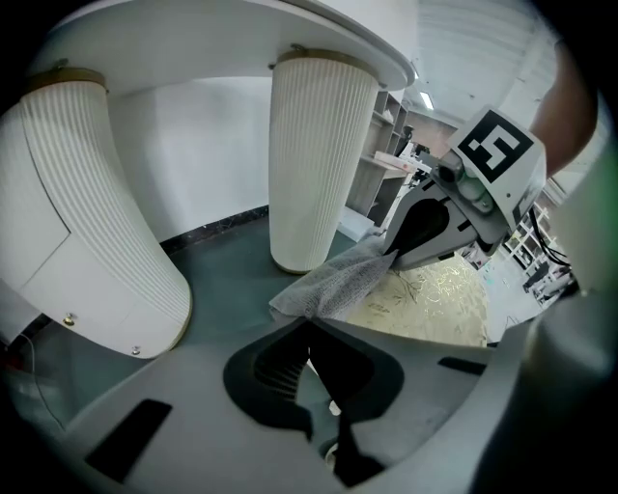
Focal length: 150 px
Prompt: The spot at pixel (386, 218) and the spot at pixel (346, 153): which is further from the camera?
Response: The spot at pixel (386, 218)

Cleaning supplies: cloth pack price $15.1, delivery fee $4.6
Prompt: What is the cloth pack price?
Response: $15.1

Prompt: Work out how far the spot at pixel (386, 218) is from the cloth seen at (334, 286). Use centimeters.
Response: 173.6 centimeters

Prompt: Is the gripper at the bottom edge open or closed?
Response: The gripper at the bottom edge is open, with a gap between its black fingers.

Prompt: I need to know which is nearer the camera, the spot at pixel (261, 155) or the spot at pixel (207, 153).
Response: The spot at pixel (207, 153)

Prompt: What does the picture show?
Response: A wide-angle view from a gripper shows another hand-held gripper with a grey cloth beside white ribbed furniture supports and a shiny gold surface, with shelves in the background.

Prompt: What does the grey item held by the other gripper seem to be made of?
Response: It seems to be made of soft woven fabric.

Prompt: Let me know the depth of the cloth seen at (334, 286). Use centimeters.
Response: 13.0 centimeters

